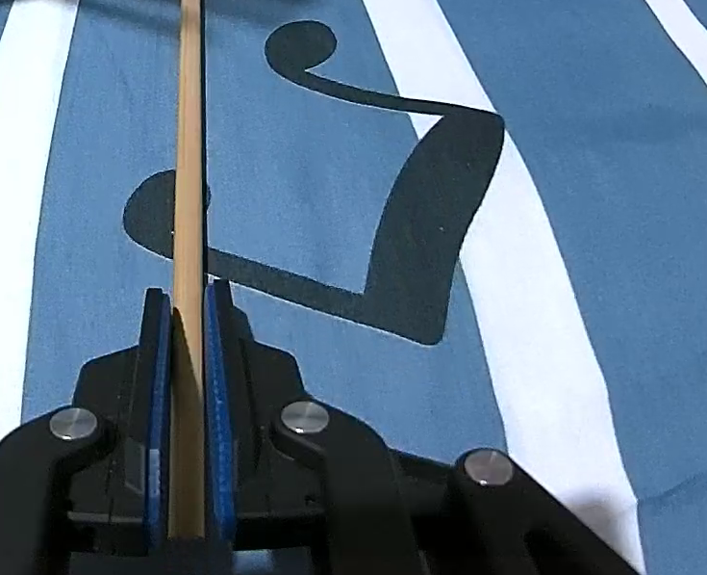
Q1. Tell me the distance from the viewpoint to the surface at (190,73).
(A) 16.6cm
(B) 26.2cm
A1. A

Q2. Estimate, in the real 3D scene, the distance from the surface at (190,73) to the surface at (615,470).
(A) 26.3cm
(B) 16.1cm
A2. B

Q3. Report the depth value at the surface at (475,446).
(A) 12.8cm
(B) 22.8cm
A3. A

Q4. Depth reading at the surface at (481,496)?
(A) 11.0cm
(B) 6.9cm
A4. B

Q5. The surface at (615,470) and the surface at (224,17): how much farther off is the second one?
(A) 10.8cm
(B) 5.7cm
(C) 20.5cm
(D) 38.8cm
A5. B

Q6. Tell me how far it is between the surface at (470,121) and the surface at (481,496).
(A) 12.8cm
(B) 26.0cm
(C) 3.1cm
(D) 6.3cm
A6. A

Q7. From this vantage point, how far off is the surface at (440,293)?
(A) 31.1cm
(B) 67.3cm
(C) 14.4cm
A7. C

